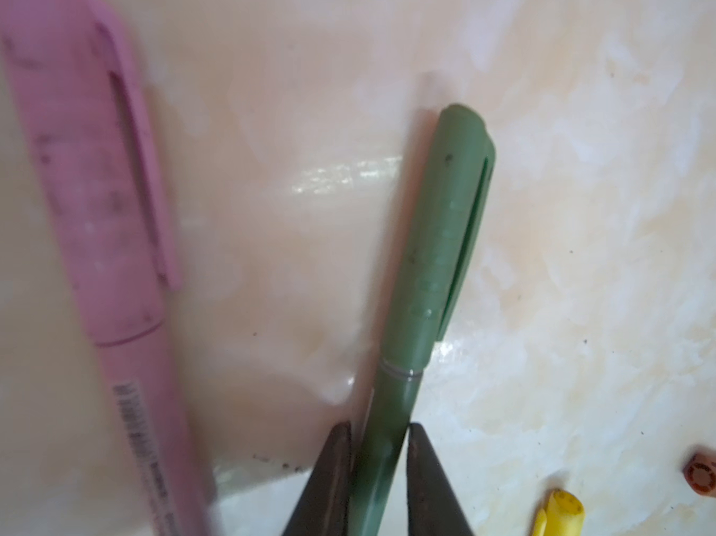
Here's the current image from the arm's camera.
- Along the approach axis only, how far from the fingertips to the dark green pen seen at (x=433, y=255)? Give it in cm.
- 0.9 centimeters
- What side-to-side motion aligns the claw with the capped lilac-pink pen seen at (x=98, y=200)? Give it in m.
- left by 0.046 meters
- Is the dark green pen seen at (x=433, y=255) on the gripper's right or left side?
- right
